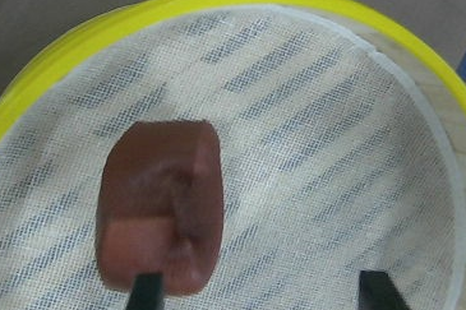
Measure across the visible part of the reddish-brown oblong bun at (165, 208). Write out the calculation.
Real size ≈ 4.6 cm
Opposite edges: (97, 208), (222, 208)
Size in pixels = 222 - 97 = 125 px
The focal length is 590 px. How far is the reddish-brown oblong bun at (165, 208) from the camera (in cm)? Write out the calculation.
Distance from the camera = focal length * real size / size in pixels = 590 * 4.6 / 125 = 21.7 cm
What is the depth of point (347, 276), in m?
0.259
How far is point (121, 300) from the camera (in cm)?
23.2
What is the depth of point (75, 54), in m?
0.182
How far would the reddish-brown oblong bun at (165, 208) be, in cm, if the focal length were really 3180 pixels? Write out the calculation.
Distance from the camera = focal length * real size / size in pixels = 3180 * 4.6 / 125 = 117.0 cm
